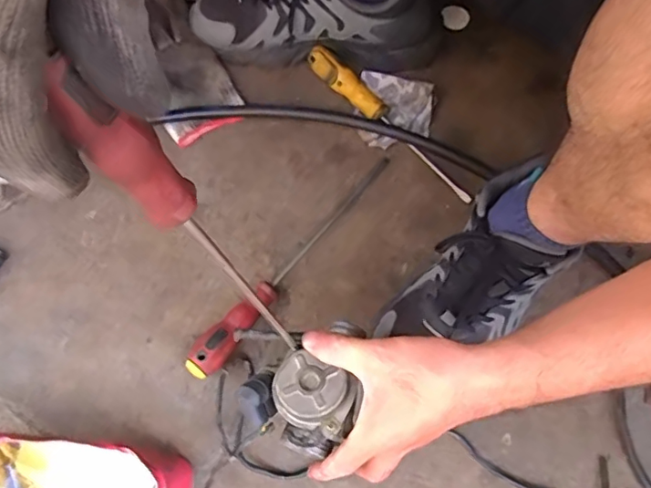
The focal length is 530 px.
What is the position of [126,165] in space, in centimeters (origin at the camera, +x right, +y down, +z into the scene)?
(-7.2, -2.7, 19.0)

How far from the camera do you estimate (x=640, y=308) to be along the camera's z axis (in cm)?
31.3

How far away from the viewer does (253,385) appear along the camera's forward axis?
393 mm

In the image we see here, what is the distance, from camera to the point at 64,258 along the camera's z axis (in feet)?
1.75

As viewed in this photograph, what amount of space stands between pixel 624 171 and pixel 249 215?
0.38m

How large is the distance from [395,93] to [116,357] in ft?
1.40

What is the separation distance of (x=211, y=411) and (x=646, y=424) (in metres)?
0.41

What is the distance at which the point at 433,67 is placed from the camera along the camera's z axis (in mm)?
674

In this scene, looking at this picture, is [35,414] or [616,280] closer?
[616,280]

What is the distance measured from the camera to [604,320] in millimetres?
317

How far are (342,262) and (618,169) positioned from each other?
331mm

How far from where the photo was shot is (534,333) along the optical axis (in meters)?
0.33

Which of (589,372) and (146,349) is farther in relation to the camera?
(146,349)

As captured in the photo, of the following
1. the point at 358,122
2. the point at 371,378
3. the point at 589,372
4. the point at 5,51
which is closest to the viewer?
the point at 5,51

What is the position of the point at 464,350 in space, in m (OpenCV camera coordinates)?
(0.087, 0.069, 0.341)

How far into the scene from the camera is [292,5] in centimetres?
59.6

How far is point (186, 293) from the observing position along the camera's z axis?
0.53 metres

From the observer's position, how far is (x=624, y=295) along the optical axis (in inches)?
12.82

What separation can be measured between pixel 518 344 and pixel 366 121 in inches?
13.81

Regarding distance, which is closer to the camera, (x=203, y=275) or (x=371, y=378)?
(x=371, y=378)

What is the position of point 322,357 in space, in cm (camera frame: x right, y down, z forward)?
(-0.3, 8.2, 38.0)

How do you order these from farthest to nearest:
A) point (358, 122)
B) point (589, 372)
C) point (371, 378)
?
point (358, 122)
point (371, 378)
point (589, 372)

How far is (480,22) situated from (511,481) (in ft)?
1.75
